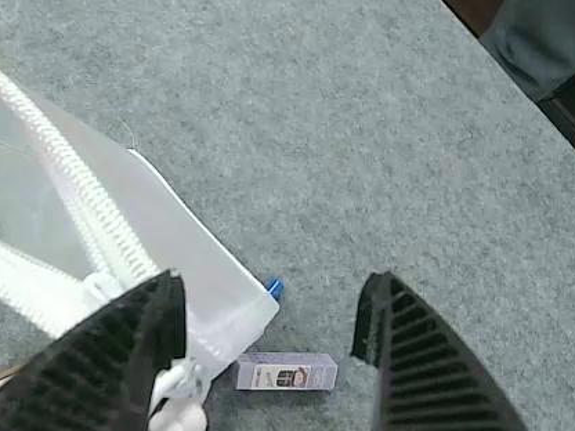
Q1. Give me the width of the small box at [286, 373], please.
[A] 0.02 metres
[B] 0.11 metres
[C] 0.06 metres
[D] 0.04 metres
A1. [A] 0.02 metres

